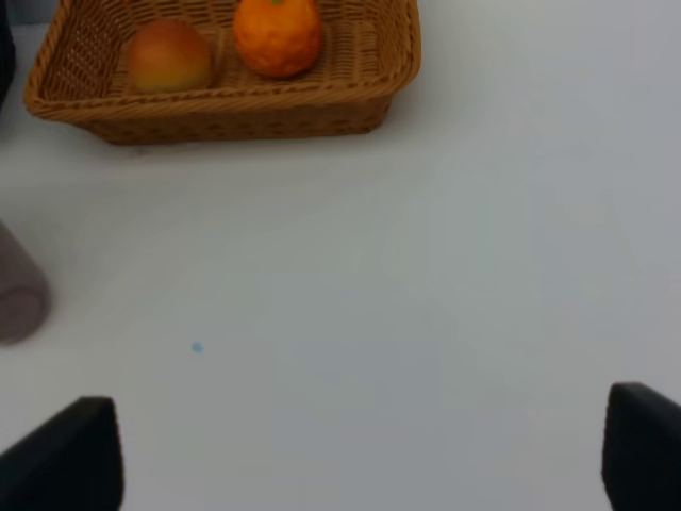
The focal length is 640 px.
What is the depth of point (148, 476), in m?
0.37
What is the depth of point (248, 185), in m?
0.49
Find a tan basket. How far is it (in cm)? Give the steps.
Pixel: (79, 84)
Endpoints: (31, 72), (416, 72)
Size in pixels = 416 − 31 = 385 px
Actual size ≈ 29.1 cm
Depth = focal length × actual size / size in pixels = 640 × 29.1 / 385 = 48.4 cm
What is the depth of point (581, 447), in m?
0.36
